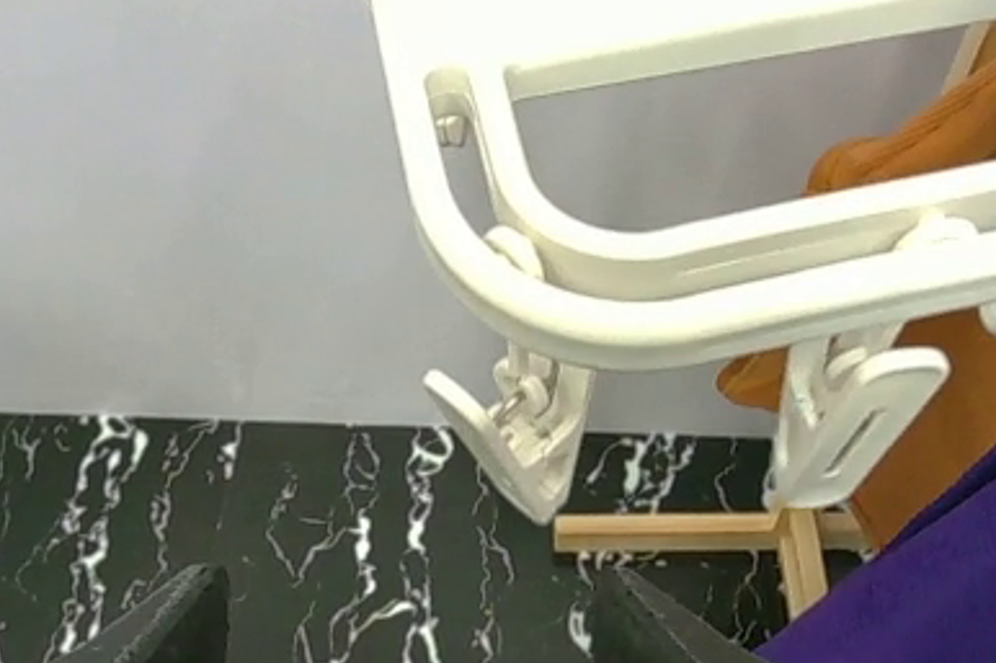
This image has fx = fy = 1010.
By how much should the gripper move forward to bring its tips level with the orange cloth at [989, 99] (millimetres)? Around 174 mm
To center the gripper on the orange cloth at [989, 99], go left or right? Right
